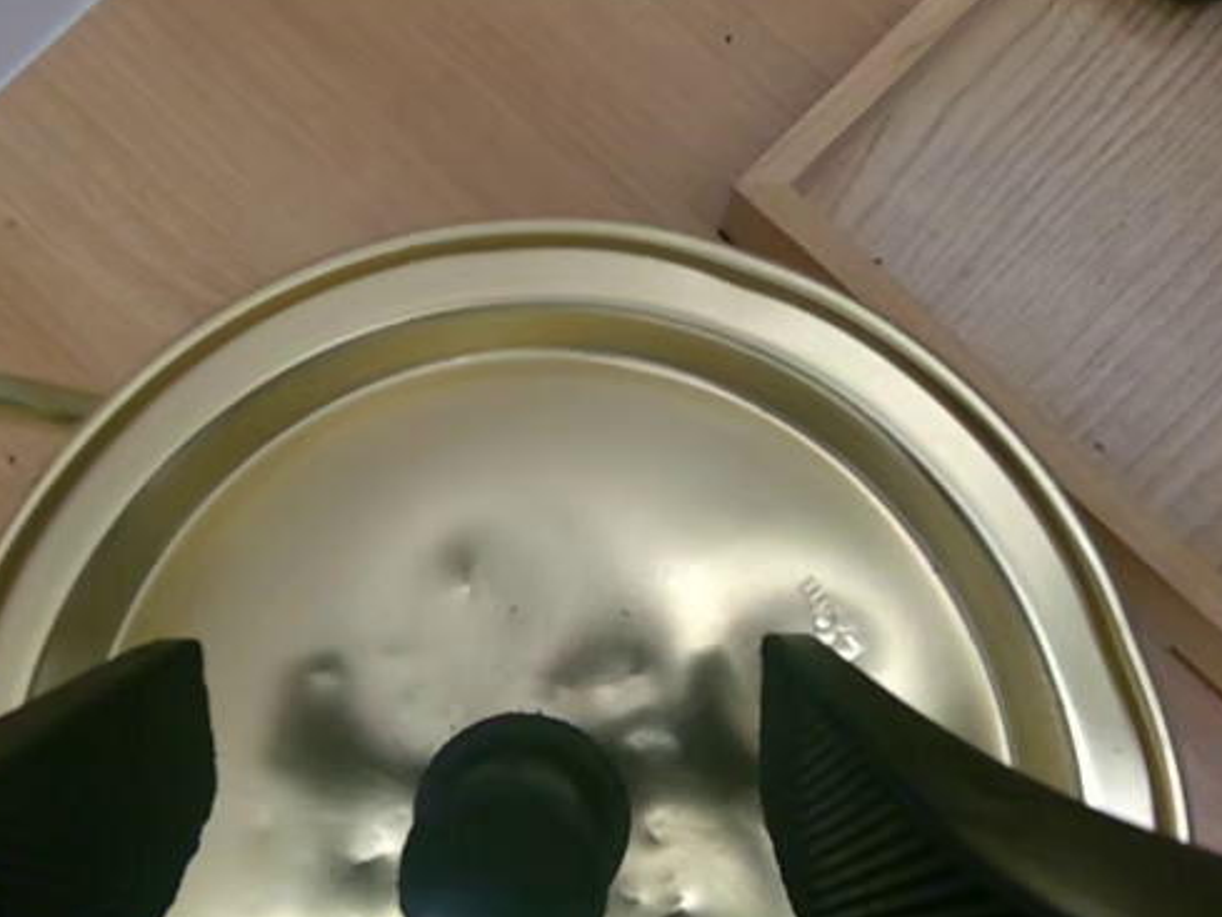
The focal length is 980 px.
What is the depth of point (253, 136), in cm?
22.6
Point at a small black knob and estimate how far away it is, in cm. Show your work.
Location: (513, 848)
Endpoints: (414, 819), (611, 885)
Apparent size = √((611 - 414)² + (885 - 819)²) = 208 px
True size ≈ 2.3 cm
Distance from the camera = focal length × true size / apparent size = 980 × 2.3 / 208 = 10.8 cm
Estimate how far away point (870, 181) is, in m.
0.21
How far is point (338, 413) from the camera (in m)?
0.14
